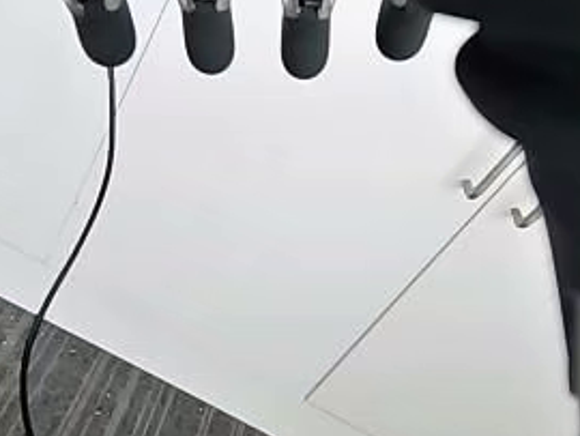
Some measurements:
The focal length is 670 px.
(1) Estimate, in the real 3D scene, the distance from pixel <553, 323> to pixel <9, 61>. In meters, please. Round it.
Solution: 0.67 meters
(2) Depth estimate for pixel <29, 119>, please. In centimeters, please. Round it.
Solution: Depth: 75 centimeters.
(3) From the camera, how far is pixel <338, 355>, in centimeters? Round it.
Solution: I'd estimate 87 centimeters.
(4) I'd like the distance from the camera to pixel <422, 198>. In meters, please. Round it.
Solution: 0.71 meters.
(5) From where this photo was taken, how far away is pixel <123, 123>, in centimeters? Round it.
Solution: Maybe 73 centimeters.
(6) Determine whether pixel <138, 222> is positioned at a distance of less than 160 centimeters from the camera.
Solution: yep
